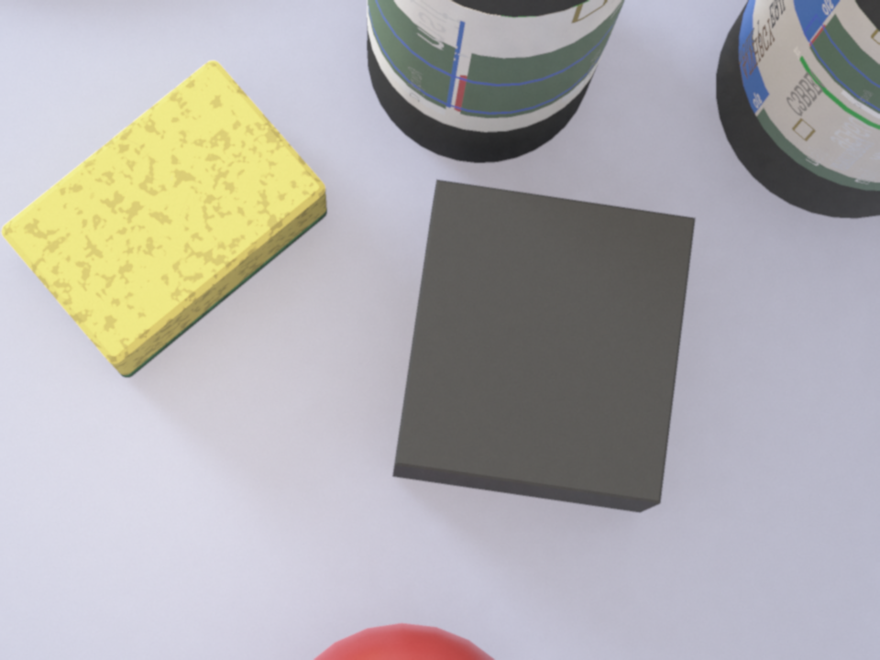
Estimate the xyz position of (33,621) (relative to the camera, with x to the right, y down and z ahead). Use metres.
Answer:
(-0.129, 0.092, 0.598)

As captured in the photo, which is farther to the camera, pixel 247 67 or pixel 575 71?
pixel 247 67

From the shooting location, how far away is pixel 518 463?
56.9 centimetres

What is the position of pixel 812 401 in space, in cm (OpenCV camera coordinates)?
(12.2, 2.4, 62.0)

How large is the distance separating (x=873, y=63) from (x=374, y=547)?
0.733 feet

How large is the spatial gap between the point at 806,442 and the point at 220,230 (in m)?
0.20

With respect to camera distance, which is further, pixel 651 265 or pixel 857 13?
pixel 651 265

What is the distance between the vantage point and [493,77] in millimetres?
532

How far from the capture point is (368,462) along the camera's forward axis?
61.1 centimetres

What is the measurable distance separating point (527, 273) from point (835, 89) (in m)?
0.11

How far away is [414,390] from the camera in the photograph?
0.57 meters

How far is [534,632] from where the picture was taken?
604 mm

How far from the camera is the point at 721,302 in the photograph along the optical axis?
624 millimetres

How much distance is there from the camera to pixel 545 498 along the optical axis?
23.91 inches

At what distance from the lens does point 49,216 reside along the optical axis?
0.58 m

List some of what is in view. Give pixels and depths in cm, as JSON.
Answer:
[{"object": "box", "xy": [545, 347], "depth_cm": 57.5}]

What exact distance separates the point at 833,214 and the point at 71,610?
11.00 inches
